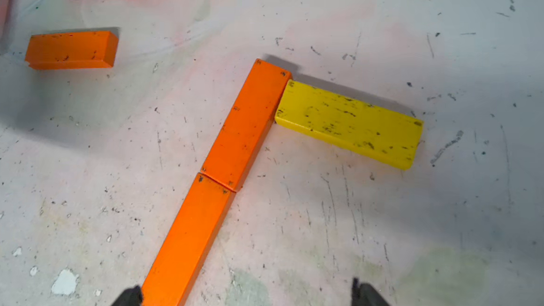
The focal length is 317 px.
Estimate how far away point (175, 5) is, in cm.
29.4
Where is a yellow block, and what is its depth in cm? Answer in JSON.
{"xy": [350, 123], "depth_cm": 20.8}
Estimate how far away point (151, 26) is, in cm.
29.4
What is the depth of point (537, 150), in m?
0.190
